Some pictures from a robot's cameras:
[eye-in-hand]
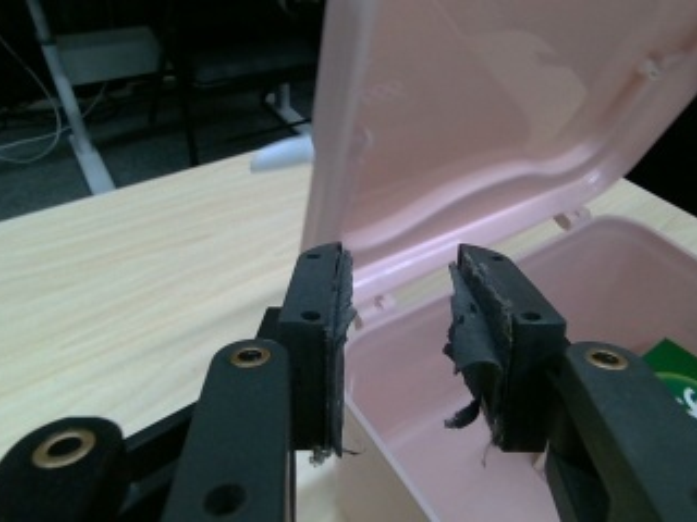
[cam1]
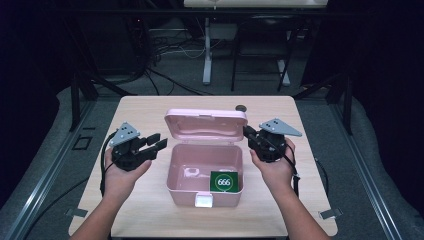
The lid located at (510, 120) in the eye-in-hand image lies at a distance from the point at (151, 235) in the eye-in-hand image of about 342 millimetres.
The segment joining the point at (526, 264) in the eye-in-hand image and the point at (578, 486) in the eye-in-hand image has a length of 207 millimetres.
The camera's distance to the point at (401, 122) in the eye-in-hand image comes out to 173 millimetres.
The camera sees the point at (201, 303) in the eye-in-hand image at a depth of 380 millimetres.
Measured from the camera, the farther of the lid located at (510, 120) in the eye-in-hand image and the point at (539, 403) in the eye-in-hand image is the lid located at (510, 120) in the eye-in-hand image.
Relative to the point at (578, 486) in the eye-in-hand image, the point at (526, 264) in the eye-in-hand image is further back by 194 millimetres.
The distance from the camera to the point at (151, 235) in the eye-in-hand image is 436 millimetres.
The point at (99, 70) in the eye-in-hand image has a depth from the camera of 1440 millimetres.
